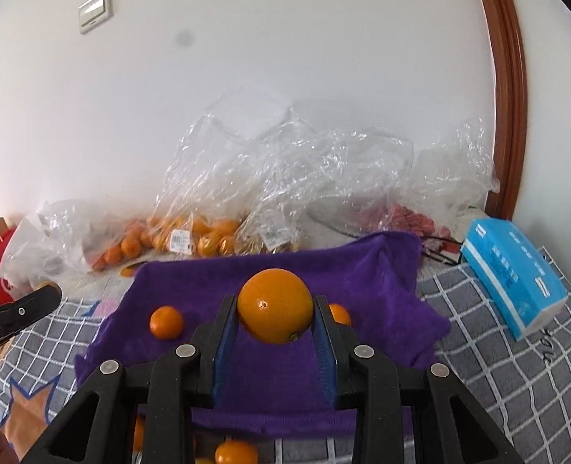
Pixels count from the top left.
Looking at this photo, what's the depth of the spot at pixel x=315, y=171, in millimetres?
311
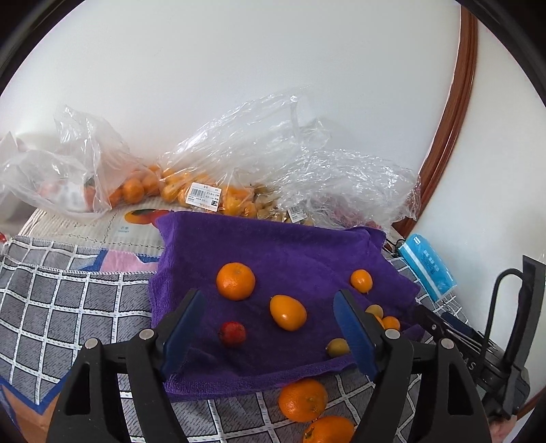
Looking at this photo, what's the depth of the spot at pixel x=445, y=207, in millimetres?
491
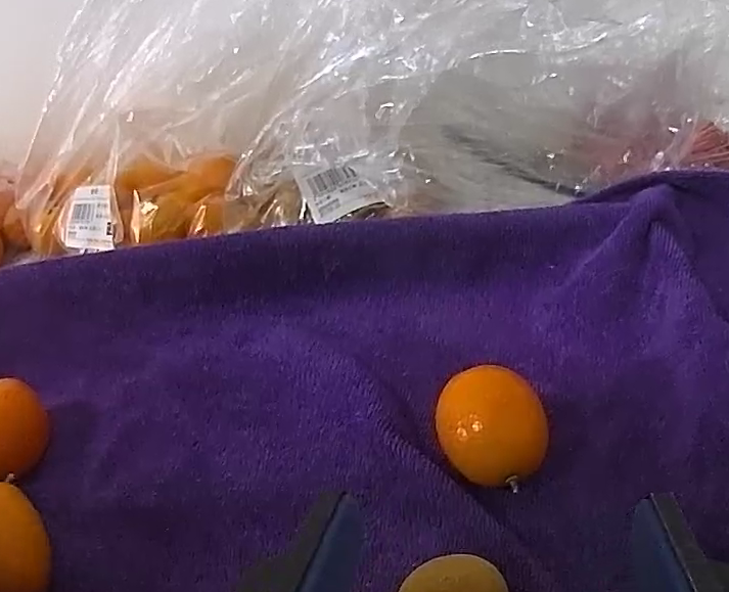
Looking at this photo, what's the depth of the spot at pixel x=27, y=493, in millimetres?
202
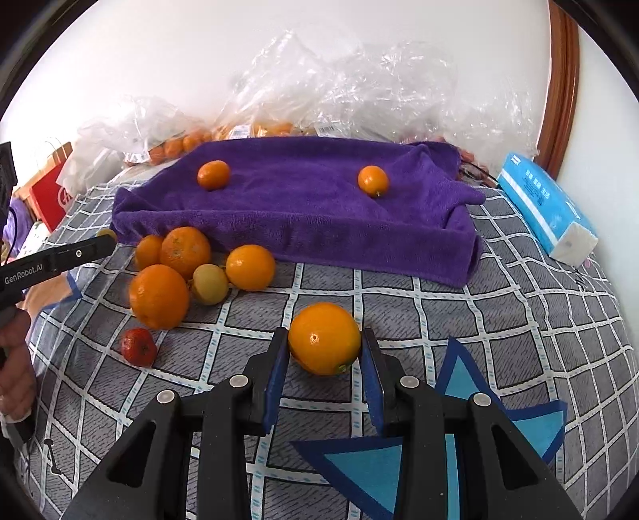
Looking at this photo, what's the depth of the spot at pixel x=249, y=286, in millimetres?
154
